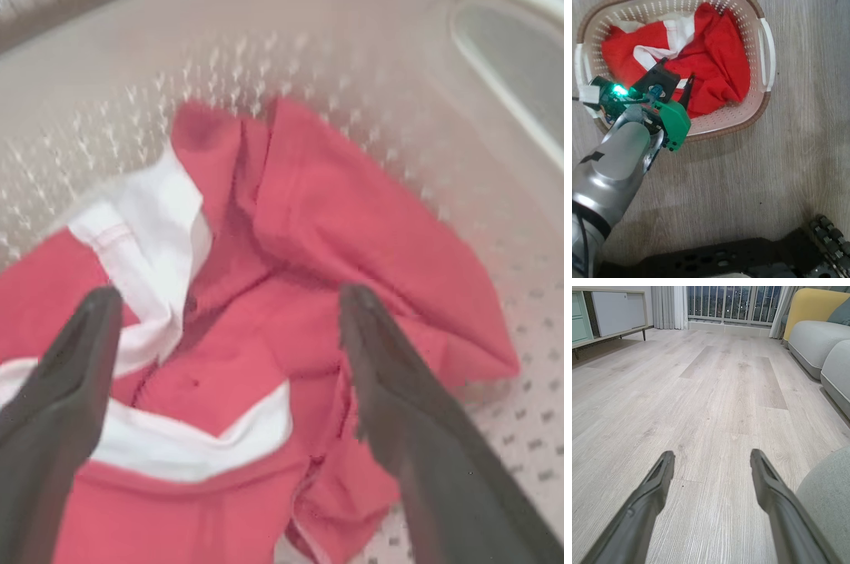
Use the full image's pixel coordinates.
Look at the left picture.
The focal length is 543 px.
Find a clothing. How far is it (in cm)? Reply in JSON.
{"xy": [364, 229], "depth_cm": 25.4}
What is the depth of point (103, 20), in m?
0.18
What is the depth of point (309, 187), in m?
0.26
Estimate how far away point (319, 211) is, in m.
0.26
